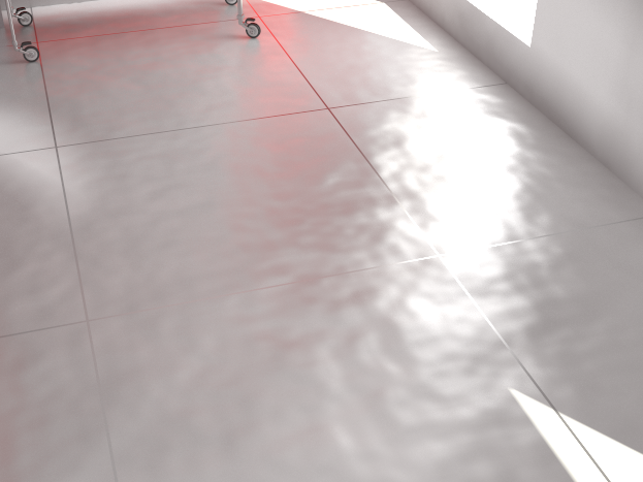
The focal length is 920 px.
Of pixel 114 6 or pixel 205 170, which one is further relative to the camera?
pixel 114 6

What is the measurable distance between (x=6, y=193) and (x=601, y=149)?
293cm

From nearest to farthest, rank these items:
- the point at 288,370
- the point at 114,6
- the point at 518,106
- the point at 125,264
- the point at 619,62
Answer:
the point at 288,370, the point at 125,264, the point at 619,62, the point at 518,106, the point at 114,6

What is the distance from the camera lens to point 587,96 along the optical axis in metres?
4.66

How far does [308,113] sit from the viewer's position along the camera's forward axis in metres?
5.09

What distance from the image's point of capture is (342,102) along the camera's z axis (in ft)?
17.1

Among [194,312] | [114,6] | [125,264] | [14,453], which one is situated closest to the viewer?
[14,453]

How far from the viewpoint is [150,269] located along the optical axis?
385 cm

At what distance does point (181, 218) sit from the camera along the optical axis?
165 inches

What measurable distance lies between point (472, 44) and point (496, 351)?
112 inches

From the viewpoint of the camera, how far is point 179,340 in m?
3.48

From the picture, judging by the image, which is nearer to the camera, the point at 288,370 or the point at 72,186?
the point at 288,370

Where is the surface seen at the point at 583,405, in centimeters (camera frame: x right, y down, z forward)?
(91, 57, 322)

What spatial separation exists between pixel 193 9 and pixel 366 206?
2827 mm

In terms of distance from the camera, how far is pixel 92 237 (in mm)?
4045

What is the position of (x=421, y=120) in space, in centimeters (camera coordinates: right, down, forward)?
(55, -66, 503)

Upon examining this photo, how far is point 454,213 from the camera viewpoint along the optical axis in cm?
424

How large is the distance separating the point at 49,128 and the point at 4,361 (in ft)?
6.24

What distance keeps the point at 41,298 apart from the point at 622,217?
259cm

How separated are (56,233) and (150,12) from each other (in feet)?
9.12

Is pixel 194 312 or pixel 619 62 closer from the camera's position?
pixel 194 312

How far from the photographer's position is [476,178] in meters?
4.51

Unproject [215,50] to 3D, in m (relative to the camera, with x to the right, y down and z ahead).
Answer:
(-0.68, -1.22, 5.82)
